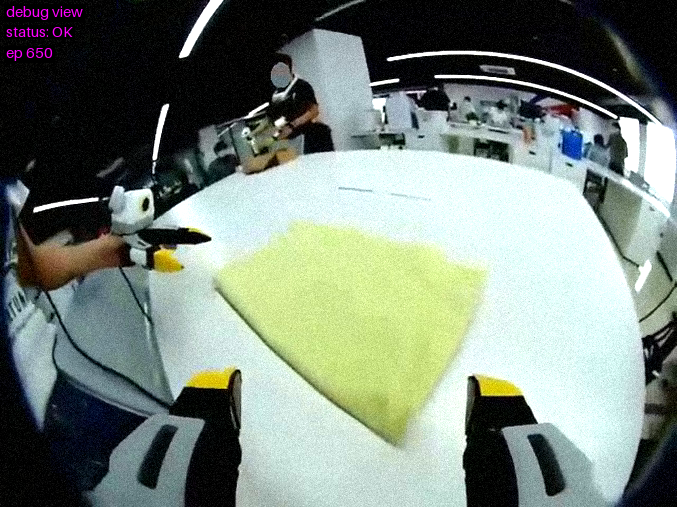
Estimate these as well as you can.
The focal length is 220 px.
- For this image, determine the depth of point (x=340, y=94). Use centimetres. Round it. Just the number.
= 225
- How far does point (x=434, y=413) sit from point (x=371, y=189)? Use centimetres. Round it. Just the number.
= 53
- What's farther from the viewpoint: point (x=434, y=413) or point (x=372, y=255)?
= point (x=372, y=255)
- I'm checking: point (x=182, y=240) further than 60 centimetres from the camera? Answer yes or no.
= no
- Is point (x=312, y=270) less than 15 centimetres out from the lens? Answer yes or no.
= no
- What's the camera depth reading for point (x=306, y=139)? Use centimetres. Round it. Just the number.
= 150
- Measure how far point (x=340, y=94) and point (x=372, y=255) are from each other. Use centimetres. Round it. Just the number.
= 298
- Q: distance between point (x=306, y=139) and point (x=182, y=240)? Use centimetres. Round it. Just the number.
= 153
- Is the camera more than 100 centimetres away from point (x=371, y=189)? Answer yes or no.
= no
